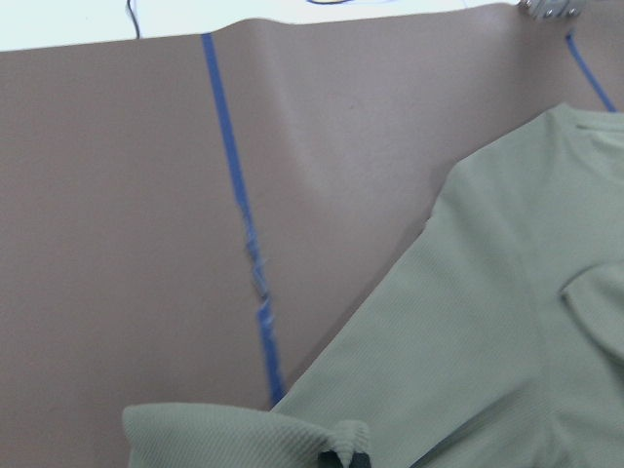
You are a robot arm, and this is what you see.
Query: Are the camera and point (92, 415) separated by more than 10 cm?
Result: Yep
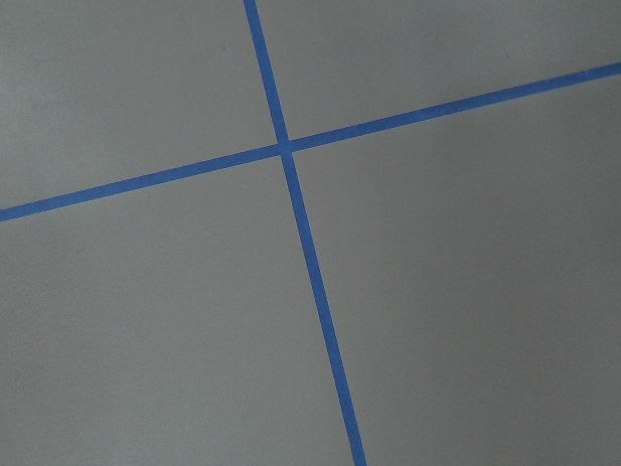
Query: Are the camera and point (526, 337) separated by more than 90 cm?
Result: Nope
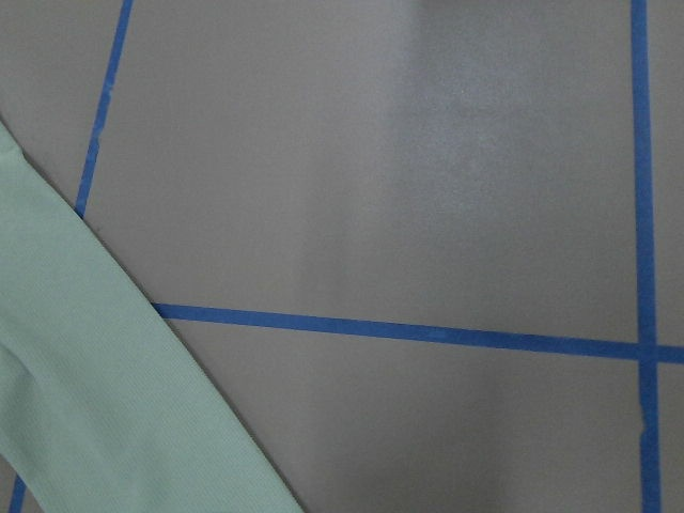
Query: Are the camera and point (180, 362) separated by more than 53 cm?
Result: Nope
